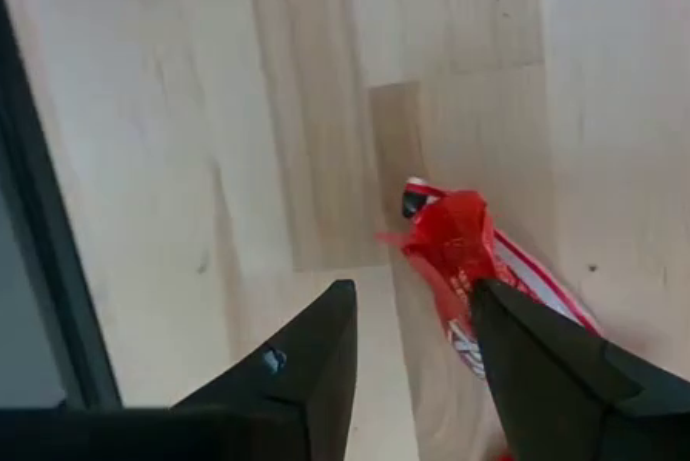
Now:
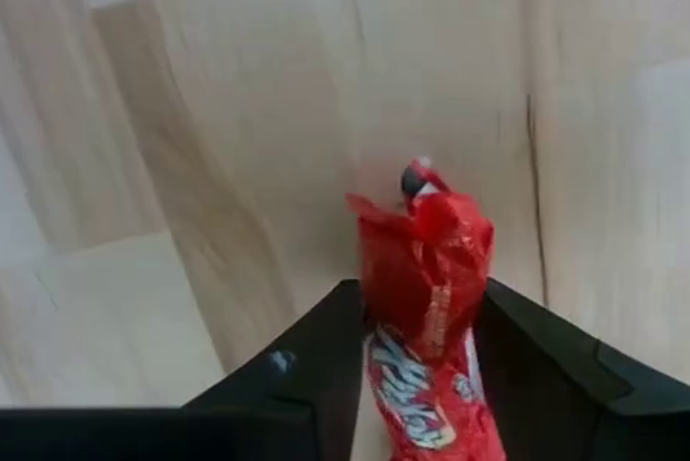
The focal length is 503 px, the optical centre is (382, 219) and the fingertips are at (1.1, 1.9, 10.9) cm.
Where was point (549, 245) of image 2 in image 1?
out of view
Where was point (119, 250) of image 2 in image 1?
[347, 276]
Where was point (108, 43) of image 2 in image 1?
[376, 114]
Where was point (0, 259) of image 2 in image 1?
[253, 270]
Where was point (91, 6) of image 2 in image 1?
[369, 85]
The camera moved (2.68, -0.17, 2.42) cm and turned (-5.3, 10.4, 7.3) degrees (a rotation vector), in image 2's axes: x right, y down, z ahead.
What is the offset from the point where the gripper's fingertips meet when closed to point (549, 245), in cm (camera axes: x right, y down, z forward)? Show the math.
In image 1: out of view, so can't triangulate
Estimated depth ≈ 11.8 cm
Right of the camera = (x - centre x) · depth / focal length = (549 - 382) · 11.8 / 503 = 3.9 cm
Down from the camera = (y - centre y) · depth / focal length = (245 - 219) · 11.8 / 503 = 0.6 cm
Offset = (right, down, depth) - fingertips = (3.9, 0.6, 11.8) - (1.1, 1.9, 10.9) = (2.8, -1.3, 0.9) cm
If I closed now, would that point be between the fingertips? maybe
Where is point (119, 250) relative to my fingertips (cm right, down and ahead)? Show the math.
In image 1: (347, 276)
Lens distortion: small
Without the rotation = (347, 276) rotated by (5.3, -10.4, -7.3) degrees = (259, 240)
Shift in x = 259 - 119 = 140 px
Pixels from centre = 259 - 382 = -123 px
Depth = (focal length · move right - pixels from centre · move ahead) / shift = (503 · 2.68 - (-123) · 2.42) / 140 = (1348.04 - (-297.66)) / 140 = 1645.7 / 140 = 11.8 cm
Right of the camera = (x - centre x) · depth / focal length = (119 - 382) · 11.8 / 503 = -6.2 cm
Down from the camera = (y - centre y) · depth / focal length = (250 - 219) · 11.8 / 503 = 0.7 cm
Offset = (right, down, depth) - fingertips = (-6.2, 0.7, 11.8) - (1.1, 1.9, 10.9) = (-7.3, -1.2, 0.9) cm
If I closed now, would that point be between the fingertips? no
